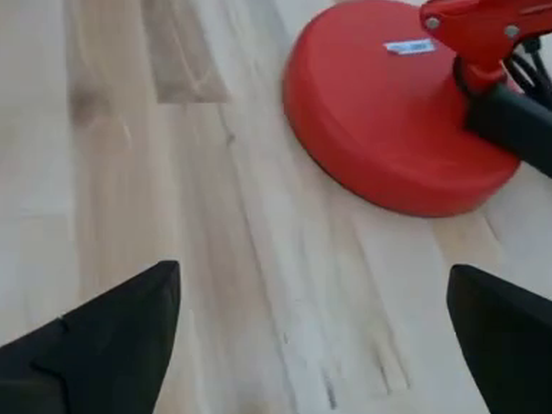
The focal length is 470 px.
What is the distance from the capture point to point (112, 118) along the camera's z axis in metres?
0.232

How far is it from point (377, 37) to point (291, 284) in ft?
0.512

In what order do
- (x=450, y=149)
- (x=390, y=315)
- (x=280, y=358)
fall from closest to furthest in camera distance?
(x=280, y=358), (x=390, y=315), (x=450, y=149)

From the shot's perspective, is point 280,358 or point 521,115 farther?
point 521,115

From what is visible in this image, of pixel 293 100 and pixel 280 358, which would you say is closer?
pixel 280 358

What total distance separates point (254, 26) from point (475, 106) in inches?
5.56

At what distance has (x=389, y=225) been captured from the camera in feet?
0.797

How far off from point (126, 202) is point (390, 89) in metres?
0.150

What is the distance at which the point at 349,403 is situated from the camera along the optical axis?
0.194 metres

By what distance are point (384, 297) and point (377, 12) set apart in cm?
17.5

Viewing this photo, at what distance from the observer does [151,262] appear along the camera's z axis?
7.95 inches

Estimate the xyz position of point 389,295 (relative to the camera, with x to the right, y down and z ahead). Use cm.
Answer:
(5.4, 4.2, 22.3)

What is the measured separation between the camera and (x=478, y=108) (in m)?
0.239

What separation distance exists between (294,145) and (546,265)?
15.5 centimetres

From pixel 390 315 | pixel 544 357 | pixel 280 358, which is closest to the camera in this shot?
pixel 544 357

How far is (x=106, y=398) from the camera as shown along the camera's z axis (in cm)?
7.1

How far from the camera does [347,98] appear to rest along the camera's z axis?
24.3 centimetres

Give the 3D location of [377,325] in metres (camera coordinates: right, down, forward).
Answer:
(0.047, 0.055, 0.214)

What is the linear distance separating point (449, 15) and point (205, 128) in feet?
0.439

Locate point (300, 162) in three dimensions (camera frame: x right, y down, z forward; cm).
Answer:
(1.3, -2.4, 24.8)

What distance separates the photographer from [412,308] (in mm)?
223

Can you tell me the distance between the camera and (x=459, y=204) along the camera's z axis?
0.800 ft

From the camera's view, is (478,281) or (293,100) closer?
(478,281)
